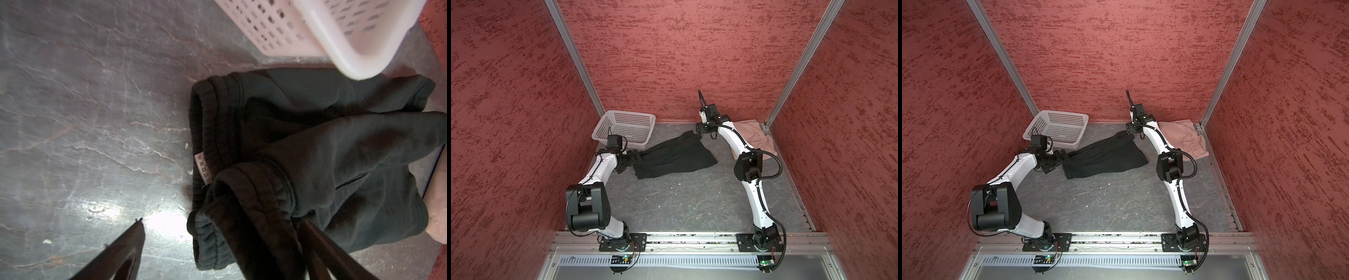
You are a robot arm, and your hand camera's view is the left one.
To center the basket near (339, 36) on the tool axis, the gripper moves 6.7 cm to the right and 9.6 cm up.
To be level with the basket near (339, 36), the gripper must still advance 4.0 cm.
